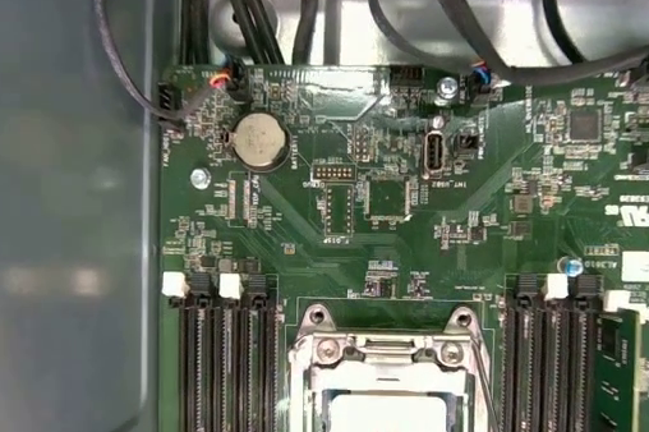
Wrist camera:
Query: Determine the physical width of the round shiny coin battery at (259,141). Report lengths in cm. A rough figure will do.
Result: 2 centimeters
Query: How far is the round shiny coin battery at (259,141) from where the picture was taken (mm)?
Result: 188 millimeters
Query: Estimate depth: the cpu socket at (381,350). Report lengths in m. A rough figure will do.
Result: 0.19 meters
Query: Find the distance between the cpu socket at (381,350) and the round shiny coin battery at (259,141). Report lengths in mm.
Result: 90 millimeters
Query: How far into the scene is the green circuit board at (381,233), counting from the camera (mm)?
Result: 194 millimeters
